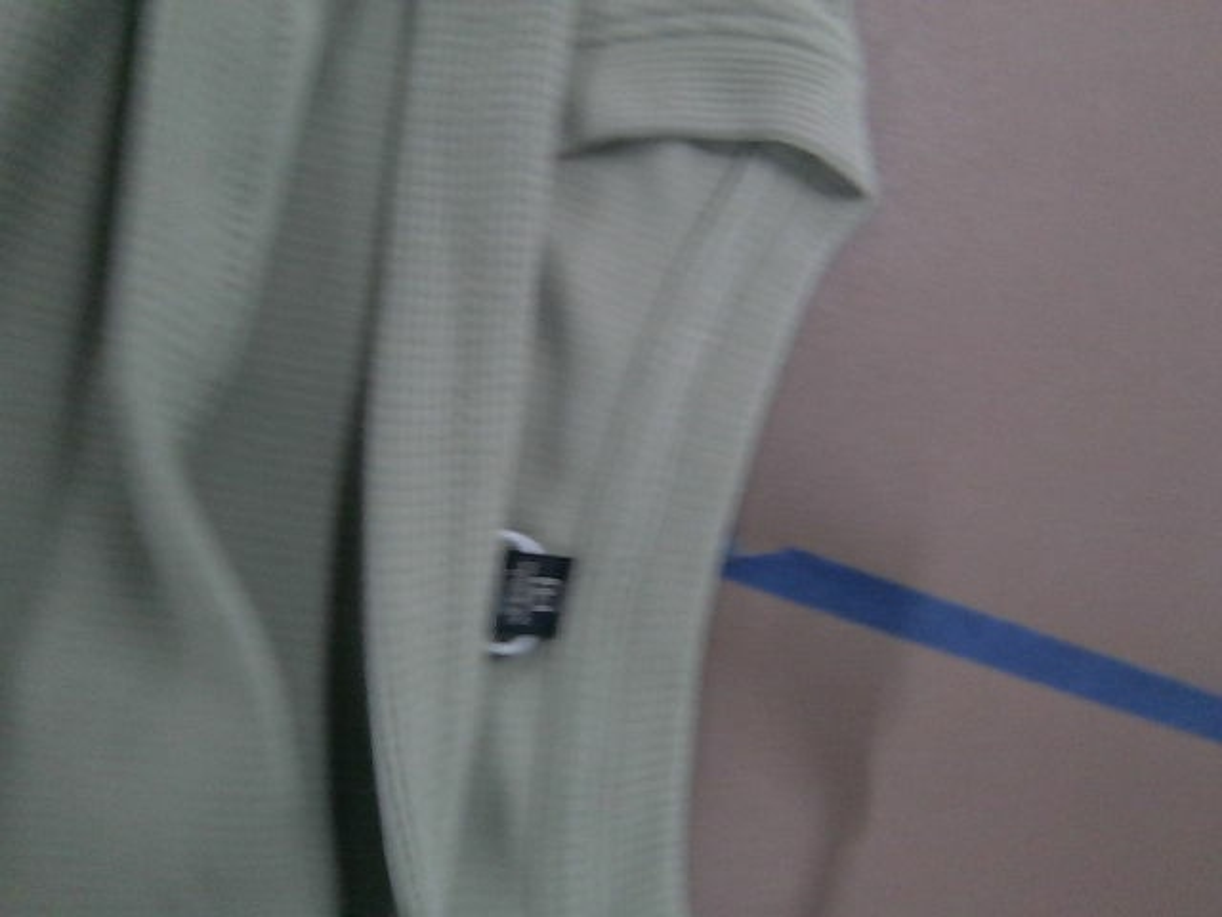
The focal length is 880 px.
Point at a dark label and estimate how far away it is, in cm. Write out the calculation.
Location: (531, 593)
Endpoints: (526, 636), (539, 555)
Size in pixels = √((539 - 526)² + (636 - 555)²) = 82 px
True size ≈ 1.4 cm
Distance from the camera = focal length × true size / size in pixels = 880 × 1.4 / 82 = 15.0 cm
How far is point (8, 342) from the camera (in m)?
0.14
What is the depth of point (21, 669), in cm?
13.5
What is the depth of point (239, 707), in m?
0.14
